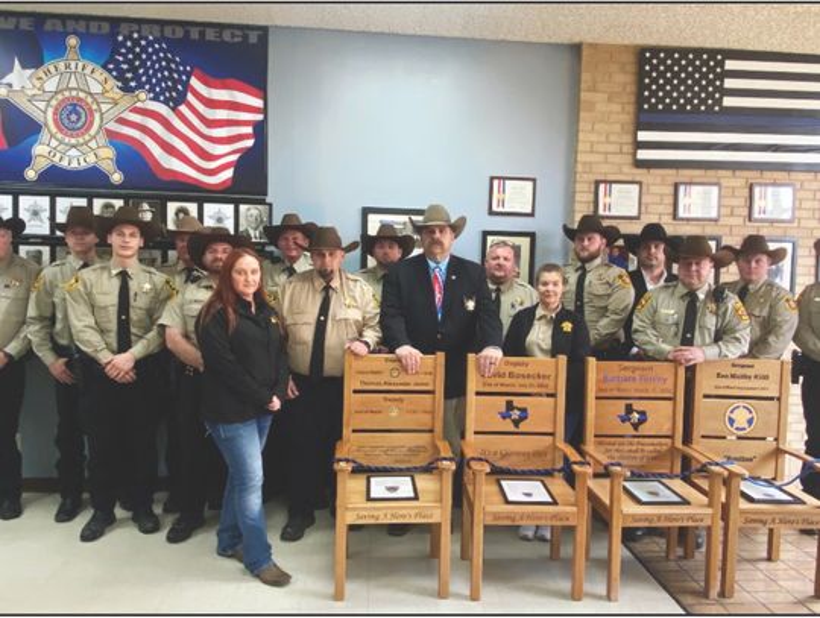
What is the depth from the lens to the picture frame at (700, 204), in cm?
400.8
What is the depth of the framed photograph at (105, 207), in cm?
367.4
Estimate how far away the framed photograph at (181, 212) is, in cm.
375.1
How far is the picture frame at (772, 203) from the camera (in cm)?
404.3
